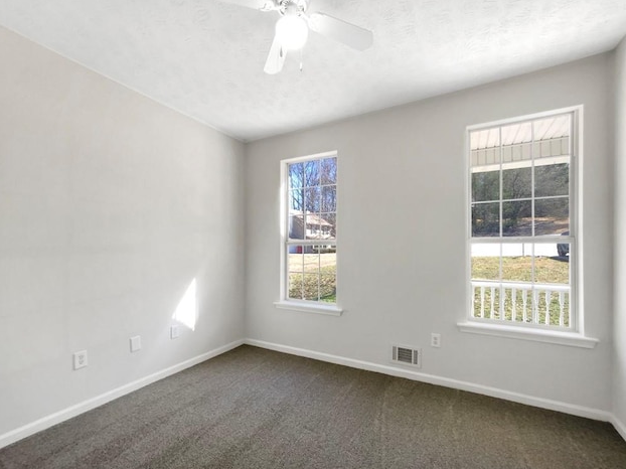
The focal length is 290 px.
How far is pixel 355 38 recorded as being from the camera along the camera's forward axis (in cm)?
156

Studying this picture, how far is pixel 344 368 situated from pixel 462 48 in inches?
114

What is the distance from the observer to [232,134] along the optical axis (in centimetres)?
353

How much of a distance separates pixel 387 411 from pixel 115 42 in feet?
10.7

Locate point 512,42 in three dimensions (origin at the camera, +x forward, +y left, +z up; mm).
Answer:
(1941, -1325, 1273)

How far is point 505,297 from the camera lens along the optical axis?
2.57 m

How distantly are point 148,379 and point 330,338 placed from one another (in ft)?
5.77

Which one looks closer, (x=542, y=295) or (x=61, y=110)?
(x=61, y=110)

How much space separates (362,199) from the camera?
298cm

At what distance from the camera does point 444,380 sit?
8.43 feet

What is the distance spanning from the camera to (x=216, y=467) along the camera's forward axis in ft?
5.45

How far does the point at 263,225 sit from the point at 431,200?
6.46 ft

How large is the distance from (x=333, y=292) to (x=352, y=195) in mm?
1088

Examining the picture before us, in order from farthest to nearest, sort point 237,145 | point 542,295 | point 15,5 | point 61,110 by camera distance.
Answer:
1. point 237,145
2. point 542,295
3. point 61,110
4. point 15,5

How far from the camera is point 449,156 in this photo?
259cm

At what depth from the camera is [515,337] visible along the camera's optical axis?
7.61 ft

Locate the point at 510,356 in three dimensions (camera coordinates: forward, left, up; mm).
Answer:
(2339, -1583, -979)

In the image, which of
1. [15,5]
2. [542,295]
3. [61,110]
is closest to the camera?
[15,5]

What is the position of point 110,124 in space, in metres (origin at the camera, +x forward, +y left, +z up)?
(2.36, 1.65, 0.90)

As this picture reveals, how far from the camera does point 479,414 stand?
2151mm

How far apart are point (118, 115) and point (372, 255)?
8.44 ft

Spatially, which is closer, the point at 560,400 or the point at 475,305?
the point at 560,400

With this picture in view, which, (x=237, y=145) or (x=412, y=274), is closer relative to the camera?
(x=412, y=274)
